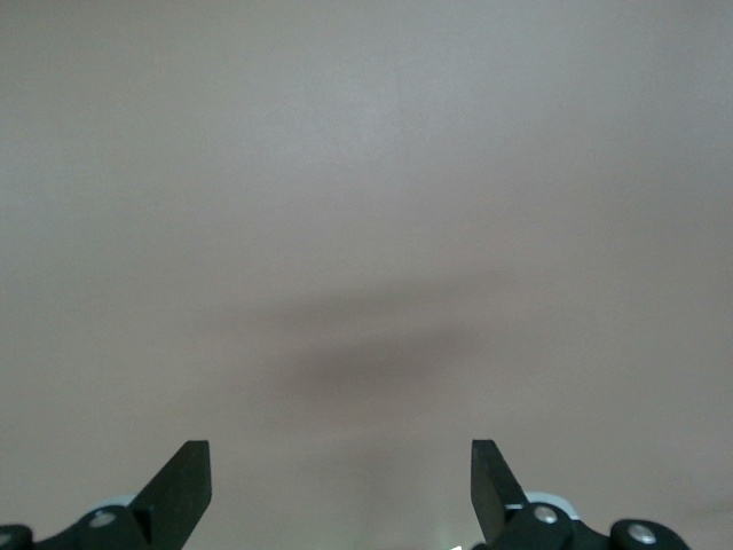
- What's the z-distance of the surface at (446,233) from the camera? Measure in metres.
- 0.563 m
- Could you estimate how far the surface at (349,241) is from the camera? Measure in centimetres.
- 56.4 cm
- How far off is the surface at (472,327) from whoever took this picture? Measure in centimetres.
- 58.8 cm
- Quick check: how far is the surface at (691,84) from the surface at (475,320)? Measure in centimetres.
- 38.4 cm
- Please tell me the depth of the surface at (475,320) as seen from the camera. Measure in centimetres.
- 58.6 cm
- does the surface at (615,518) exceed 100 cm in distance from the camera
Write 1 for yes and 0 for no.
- 0
